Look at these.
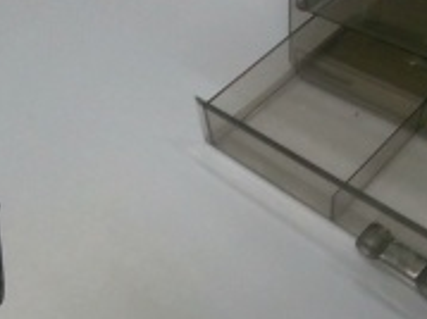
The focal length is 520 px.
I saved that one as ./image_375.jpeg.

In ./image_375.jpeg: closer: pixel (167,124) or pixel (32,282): pixel (32,282)
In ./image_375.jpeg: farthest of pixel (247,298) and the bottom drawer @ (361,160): the bottom drawer @ (361,160)
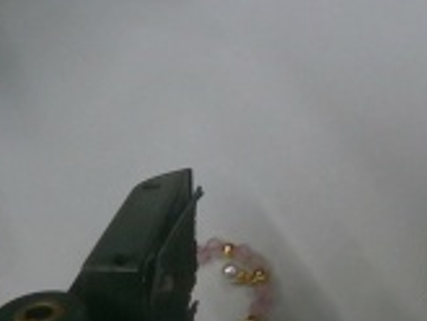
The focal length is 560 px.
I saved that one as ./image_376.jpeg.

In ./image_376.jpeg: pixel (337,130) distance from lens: 14.8 cm
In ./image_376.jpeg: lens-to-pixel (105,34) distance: 18.7 cm
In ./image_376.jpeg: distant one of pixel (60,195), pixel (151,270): pixel (60,195)
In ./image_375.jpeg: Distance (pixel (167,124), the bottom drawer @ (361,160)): 10.0 cm
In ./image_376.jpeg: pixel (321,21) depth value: 17.1 cm
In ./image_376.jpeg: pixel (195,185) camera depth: 14.8 cm
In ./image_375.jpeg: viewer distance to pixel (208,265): 21.5 cm
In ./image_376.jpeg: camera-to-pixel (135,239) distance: 7.8 cm
